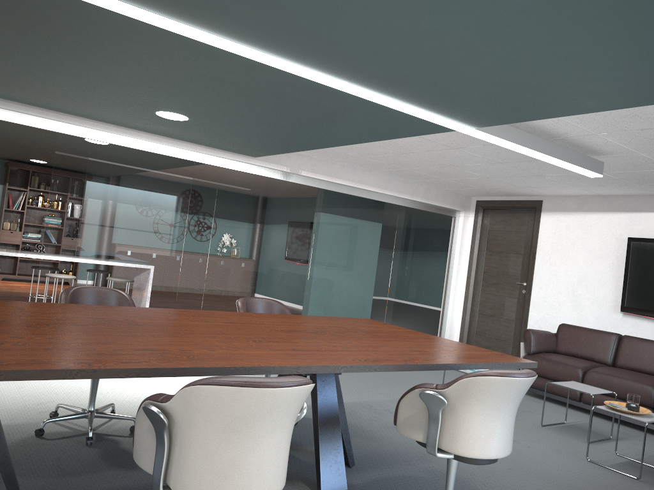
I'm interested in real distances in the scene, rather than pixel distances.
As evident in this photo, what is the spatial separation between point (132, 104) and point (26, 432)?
2.34 meters

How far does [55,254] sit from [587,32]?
451 centimetres

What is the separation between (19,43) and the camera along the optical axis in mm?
3023

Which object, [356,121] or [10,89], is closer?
[356,121]

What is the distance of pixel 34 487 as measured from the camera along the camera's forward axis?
7.75 ft

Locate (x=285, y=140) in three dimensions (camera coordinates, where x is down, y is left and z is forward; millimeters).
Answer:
(-882, 348, 4782)

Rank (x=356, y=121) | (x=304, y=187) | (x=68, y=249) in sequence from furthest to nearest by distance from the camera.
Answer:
(x=304, y=187), (x=68, y=249), (x=356, y=121)

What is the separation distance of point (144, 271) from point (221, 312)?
2.40m

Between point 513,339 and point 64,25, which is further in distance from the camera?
point 513,339

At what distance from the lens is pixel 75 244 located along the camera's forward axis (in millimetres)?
5063

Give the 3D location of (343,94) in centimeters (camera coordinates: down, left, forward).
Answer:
(-85, -9, 321)

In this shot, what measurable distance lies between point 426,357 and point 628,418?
3110 millimetres

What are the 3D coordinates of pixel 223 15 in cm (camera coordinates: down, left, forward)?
(-93, 42, 231)

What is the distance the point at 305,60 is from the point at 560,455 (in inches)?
118

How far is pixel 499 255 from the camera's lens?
757 cm

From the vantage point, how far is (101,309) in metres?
2.83

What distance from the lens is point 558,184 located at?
612 cm

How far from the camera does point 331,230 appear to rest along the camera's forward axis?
6.70m

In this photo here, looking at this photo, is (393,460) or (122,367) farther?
(393,460)

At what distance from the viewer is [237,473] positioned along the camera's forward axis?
157 cm

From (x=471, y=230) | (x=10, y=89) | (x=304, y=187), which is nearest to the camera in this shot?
(x=10, y=89)

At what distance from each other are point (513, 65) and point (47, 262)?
4.20 metres

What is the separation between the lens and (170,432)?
1.64m
